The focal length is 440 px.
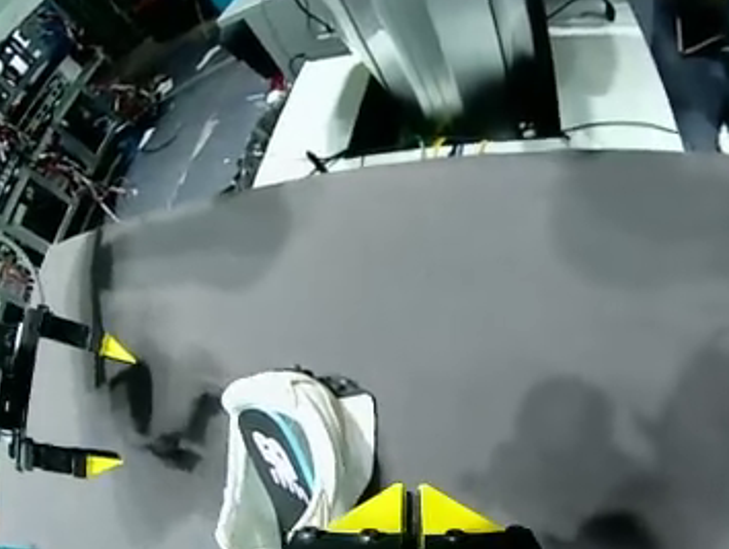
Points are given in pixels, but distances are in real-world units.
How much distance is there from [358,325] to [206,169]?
1841 millimetres

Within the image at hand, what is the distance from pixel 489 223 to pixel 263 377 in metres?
0.237

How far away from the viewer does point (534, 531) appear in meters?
0.257

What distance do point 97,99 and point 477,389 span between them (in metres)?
2.912

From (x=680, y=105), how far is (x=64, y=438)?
6.260ft

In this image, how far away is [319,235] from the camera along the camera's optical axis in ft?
1.516

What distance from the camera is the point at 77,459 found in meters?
0.287

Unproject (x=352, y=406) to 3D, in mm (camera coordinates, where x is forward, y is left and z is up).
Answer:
(340, 11, -105)

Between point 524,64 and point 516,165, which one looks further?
point 524,64

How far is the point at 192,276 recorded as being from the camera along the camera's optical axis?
528 mm

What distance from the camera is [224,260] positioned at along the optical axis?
1.678 feet

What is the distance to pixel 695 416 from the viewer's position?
0.240 meters

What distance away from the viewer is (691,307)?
0.899 feet

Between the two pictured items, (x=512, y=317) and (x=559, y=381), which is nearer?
(x=559, y=381)

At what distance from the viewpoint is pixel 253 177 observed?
1.444m

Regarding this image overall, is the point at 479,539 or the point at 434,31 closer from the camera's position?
the point at 479,539

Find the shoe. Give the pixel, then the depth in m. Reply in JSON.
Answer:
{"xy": [286, 473], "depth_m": 0.280}

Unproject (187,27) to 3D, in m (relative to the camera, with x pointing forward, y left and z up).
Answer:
(3.496, 1.787, 2.414)
